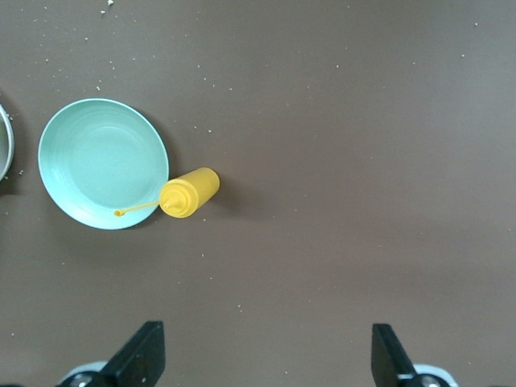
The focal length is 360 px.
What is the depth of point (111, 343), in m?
0.62
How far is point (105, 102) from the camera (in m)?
0.51
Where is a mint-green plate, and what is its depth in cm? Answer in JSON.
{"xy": [102, 155], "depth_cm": 55.0}
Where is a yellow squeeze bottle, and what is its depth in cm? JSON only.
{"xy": [186, 192], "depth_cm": 42.9}
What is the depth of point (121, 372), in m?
0.11
